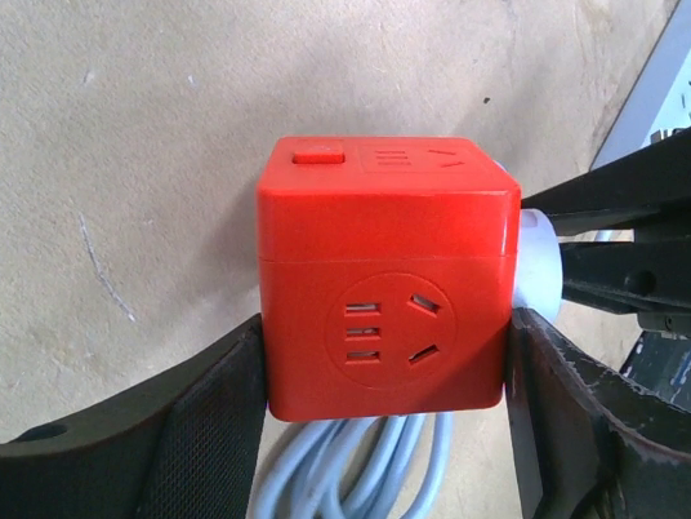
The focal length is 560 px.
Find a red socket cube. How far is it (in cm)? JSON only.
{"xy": [388, 280], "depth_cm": 12.2}
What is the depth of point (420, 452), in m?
0.257
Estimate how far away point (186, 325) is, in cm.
18.2
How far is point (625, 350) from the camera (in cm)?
36.1
